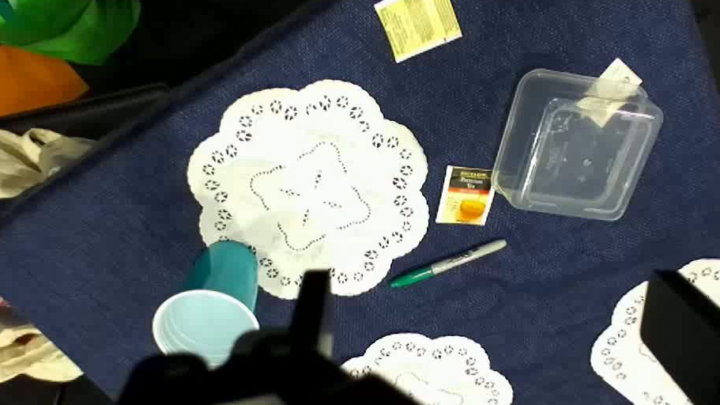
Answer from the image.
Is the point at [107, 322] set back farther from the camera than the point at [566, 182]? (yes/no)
Yes
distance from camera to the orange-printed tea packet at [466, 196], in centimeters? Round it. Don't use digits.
Sixty-one centimetres
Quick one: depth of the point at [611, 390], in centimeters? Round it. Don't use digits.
Seventy-four centimetres
